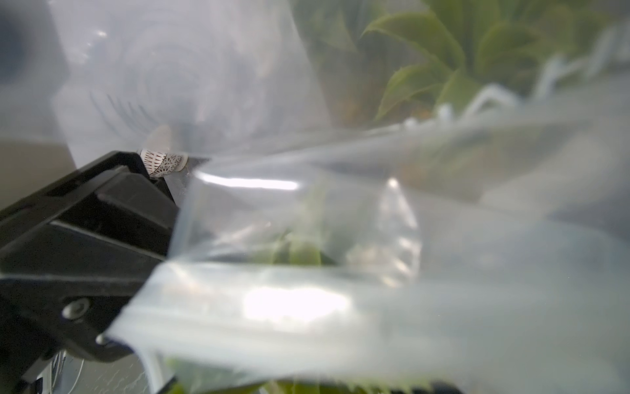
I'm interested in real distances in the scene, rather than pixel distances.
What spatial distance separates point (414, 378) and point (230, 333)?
0.201 feet

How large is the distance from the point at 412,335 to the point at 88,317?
134mm

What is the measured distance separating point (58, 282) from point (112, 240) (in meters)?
0.018

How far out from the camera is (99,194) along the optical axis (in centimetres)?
9.5

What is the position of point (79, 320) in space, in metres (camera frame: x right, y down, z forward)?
(-0.095, 0.048, 0.091)

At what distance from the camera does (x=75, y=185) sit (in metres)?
0.104

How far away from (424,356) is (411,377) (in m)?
0.028

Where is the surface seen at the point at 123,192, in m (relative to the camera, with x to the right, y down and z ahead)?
(-0.084, -0.001, 0.100)

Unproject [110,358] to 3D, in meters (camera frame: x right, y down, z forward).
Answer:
(-0.091, 0.069, 0.100)

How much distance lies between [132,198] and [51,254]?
32 mm

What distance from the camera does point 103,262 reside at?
79mm

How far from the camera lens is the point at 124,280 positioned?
78mm

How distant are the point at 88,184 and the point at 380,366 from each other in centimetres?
13.9

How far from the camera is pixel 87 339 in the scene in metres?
0.094

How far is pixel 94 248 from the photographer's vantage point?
81 millimetres

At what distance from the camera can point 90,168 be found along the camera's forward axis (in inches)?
4.39

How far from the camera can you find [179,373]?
0.203ft

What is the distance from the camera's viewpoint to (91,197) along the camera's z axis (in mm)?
94
